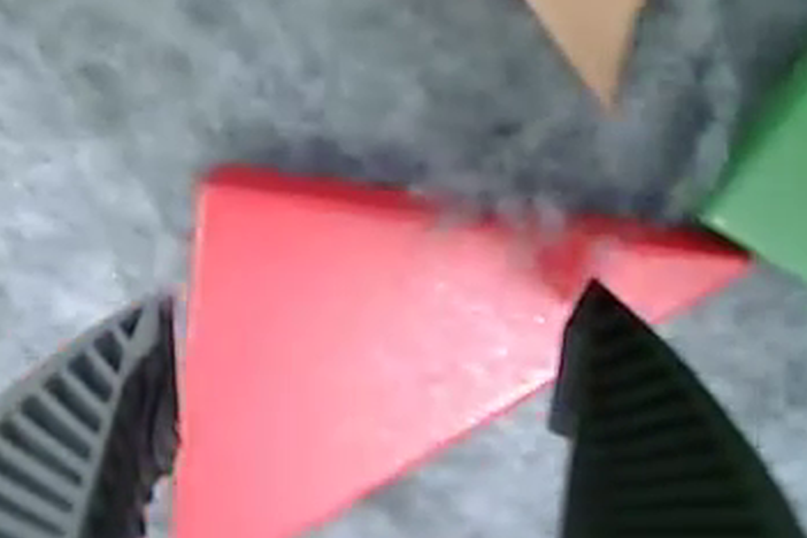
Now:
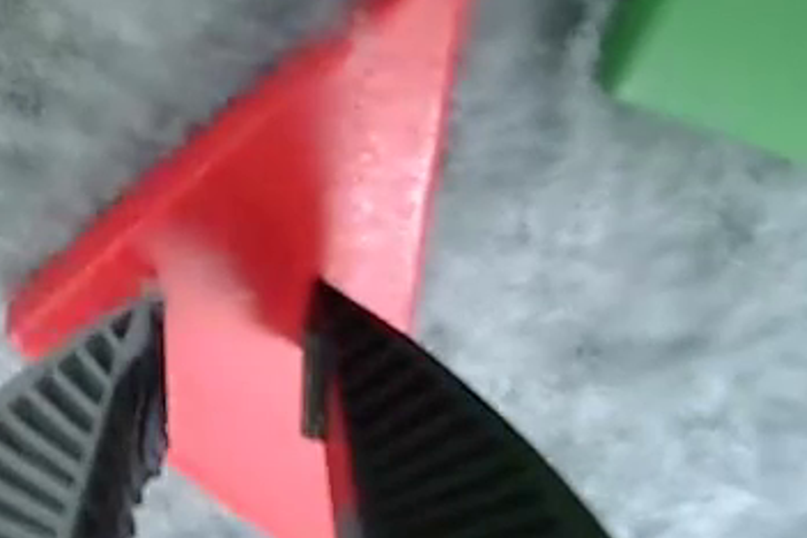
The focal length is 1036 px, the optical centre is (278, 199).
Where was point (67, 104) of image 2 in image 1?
[237, 28]
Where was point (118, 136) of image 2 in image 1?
[269, 73]
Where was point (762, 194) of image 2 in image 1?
out of view
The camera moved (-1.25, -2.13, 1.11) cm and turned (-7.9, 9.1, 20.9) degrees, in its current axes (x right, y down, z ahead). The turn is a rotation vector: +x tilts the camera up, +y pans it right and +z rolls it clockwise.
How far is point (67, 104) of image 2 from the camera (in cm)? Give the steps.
Same point in image 1: (237, 28)
Lens distortion: small
Corrected for the turn = (237, 28) rotated by (7.9, -9.1, -20.9) degrees = (-20, -68)
Parallax in y = -68 - 104 = -172 px
Pixels from centre = -68 - 199 = -267 px
Depth = (focal length * move down - pixels from centre * move ahead) / parallax = (1036 * (-2.13) - (-267) * 1.11) / (-172) = (-2206.68 - (-296.37)) / (-172) = -1910.31 / (-172) = 11.1 cm
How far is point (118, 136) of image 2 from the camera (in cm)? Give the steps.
Same point in image 1: (269, 73)
Lens distortion: small
Corrected for the turn = (269, 73) rotated by (7.9, -9.1, -20.9) degrees = (30, -33)
Parallax in y = -33 - 136 = -169 px
Pixels from centre = -33 - 199 = -232 px
Depth = (focal length * move down - pixels from centre * move ahead) / parallax = (1036 * (-2.13) - (-232) * 1.11) / (-169) = (-2206.68 - (-257.52)) / (-169) = -1949.16 / (-169) = 11.5 cm
